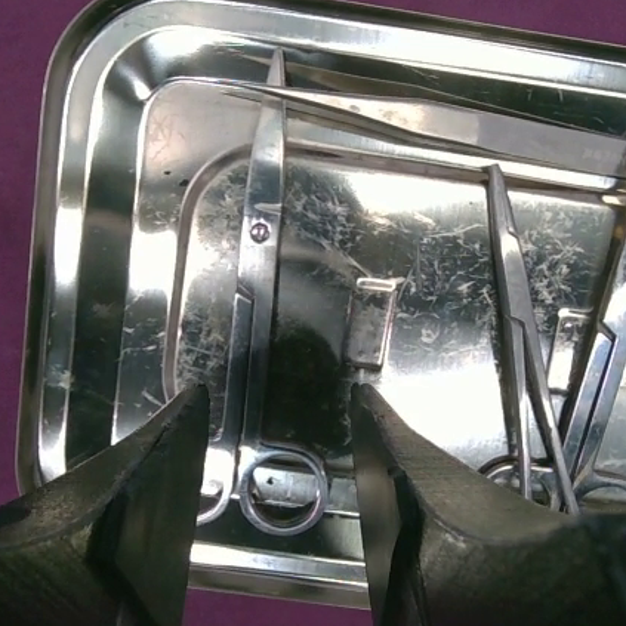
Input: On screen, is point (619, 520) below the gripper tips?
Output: Yes.
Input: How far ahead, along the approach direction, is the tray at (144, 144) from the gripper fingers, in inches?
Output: Roughly 2.2in.
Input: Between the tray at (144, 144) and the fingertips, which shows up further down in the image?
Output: The fingertips.
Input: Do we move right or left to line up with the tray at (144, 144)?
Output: Left.
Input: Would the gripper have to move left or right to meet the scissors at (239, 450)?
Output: Left.
